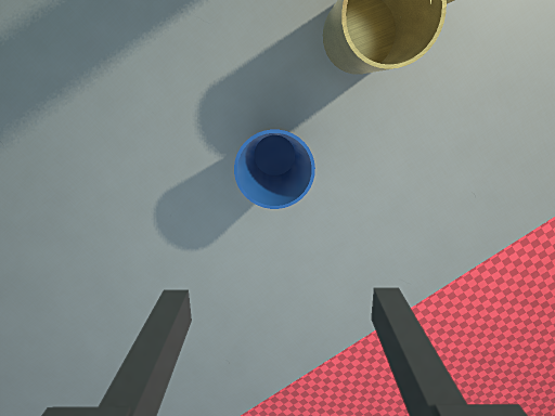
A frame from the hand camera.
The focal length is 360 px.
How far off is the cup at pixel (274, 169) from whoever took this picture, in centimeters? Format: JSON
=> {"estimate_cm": 39.4}
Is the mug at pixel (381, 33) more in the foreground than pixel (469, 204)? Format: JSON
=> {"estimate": true}
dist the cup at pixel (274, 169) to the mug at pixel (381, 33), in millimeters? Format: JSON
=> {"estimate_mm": 171}
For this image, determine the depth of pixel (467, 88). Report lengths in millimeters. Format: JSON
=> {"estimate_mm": 373}
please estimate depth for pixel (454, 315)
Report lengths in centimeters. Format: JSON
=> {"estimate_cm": 118.1}
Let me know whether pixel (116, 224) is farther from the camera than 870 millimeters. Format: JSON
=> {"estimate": false}
